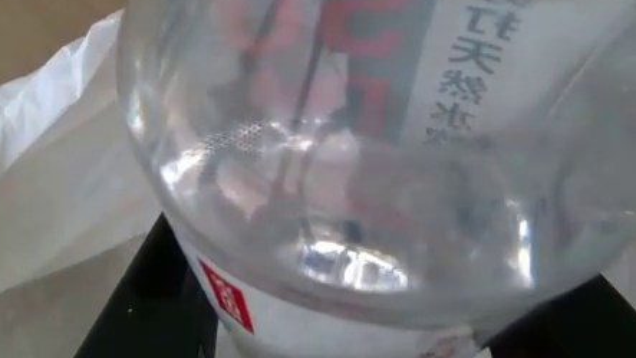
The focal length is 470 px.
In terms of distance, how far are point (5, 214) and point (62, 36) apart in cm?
19.1

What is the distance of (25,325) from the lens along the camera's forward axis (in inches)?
8.02

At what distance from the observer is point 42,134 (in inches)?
8.06

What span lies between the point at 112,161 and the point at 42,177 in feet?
0.103

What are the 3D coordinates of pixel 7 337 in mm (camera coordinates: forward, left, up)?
(200, 137, -70)

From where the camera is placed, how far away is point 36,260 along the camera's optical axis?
213mm

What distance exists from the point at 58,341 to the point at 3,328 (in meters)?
0.025

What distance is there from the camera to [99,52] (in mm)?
198

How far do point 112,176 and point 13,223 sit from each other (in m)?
0.048

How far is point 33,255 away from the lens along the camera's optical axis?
212 millimetres

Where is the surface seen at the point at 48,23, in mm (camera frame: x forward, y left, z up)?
(350, 209, 120)

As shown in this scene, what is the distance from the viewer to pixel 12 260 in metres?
0.208

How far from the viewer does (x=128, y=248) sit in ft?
0.746

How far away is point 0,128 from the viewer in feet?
0.657

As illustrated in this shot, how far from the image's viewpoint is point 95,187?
0.723 ft

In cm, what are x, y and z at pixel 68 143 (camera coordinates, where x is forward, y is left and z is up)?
(21.1, 11.6, 1.7)
